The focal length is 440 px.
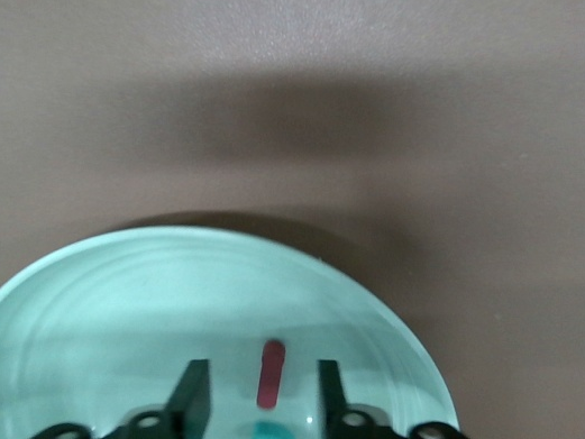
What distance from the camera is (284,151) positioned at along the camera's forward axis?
0.15m

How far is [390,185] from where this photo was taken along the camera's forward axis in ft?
0.51

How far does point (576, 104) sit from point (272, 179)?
10.5cm

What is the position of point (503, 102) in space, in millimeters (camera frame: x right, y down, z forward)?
(70, -39, 144)

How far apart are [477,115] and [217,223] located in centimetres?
9.9

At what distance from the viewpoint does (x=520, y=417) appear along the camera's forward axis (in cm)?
18.4

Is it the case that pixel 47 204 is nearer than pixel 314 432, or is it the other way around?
pixel 47 204

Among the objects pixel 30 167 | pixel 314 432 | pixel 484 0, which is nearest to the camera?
pixel 484 0

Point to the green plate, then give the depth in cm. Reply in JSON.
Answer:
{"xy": [62, 316], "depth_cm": 16.6}

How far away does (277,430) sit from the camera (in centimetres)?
18.3

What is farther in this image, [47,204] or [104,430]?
[104,430]

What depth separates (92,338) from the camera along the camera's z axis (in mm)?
173

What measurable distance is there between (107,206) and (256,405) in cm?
10.1

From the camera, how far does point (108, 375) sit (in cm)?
18.0

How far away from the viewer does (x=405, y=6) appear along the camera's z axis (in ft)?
0.45

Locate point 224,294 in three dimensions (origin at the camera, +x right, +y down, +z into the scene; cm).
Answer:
(-2.6, 2.8, 16.2)

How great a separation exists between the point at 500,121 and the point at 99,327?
0.547ft

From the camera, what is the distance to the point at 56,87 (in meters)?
0.15
